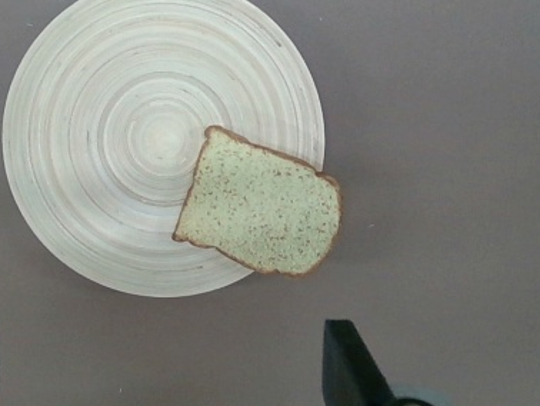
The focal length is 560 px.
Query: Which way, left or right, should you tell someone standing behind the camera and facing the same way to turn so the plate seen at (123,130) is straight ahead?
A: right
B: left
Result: B
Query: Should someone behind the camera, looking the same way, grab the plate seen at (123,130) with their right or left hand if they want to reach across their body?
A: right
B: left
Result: A
